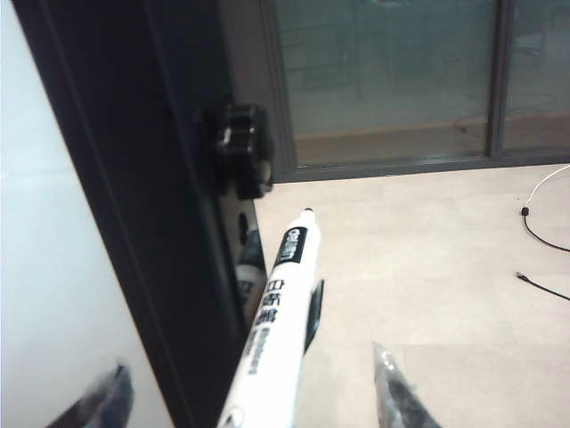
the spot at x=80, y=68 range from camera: 7.1 cm
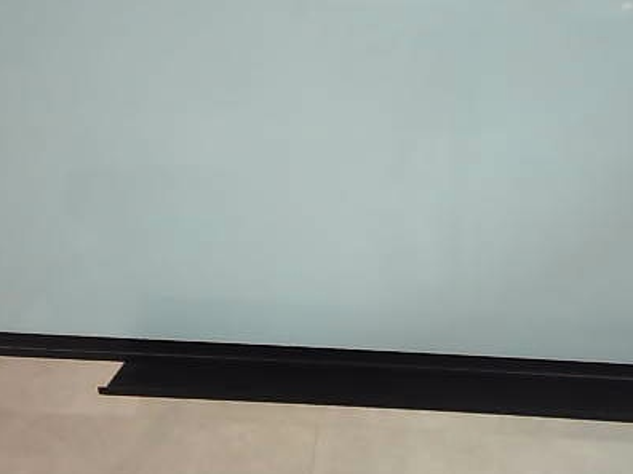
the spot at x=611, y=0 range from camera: 46.4 cm
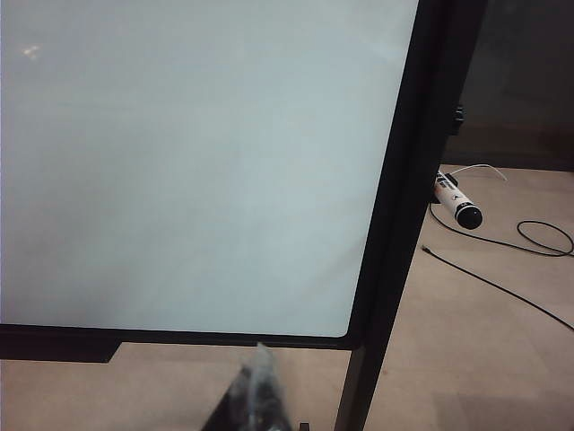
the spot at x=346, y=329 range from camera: 37.3 cm
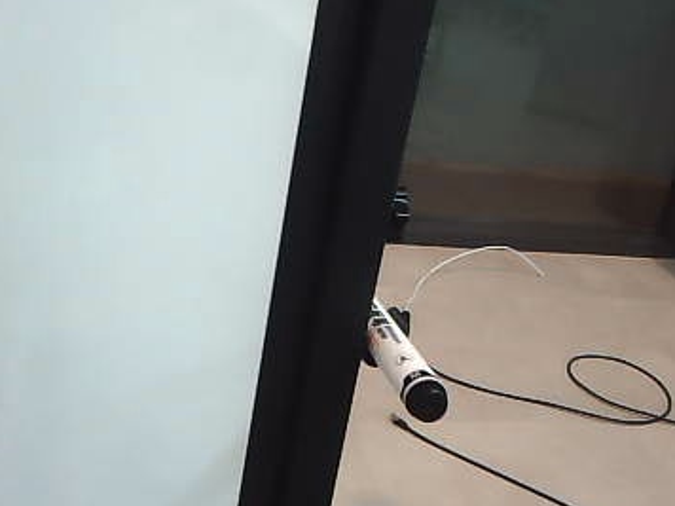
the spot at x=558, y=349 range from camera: 226.3 cm
